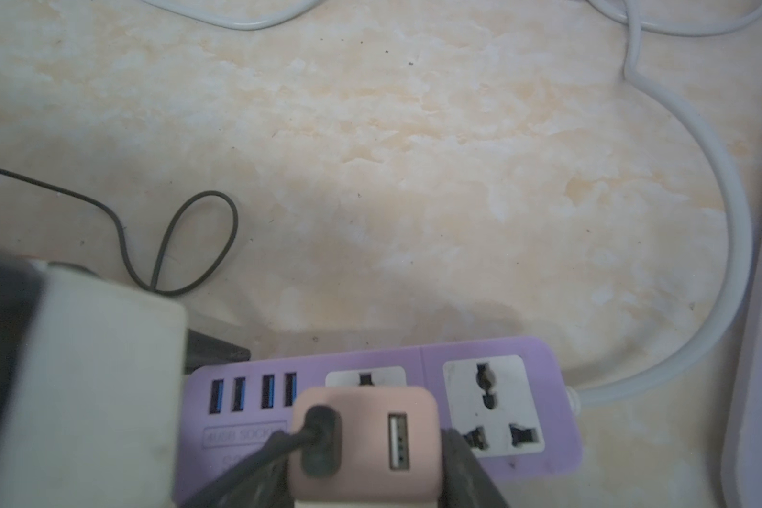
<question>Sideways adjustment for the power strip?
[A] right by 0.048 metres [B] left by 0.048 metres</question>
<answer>[A] right by 0.048 metres</answer>
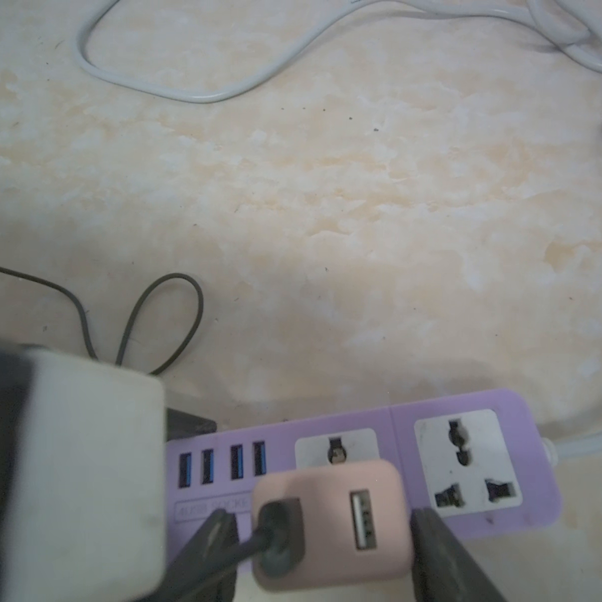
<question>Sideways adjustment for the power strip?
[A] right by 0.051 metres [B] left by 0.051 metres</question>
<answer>[A] right by 0.051 metres</answer>
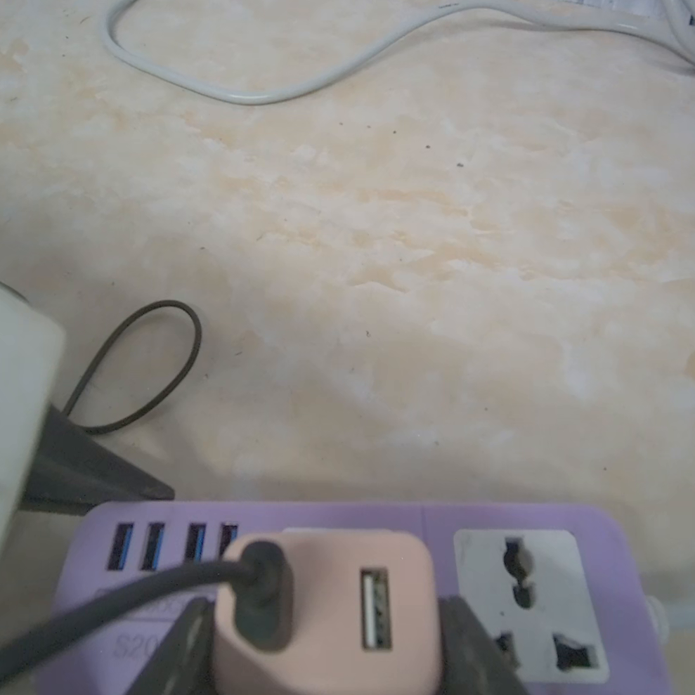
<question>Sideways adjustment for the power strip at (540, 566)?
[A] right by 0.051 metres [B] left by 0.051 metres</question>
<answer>[A] right by 0.051 metres</answer>
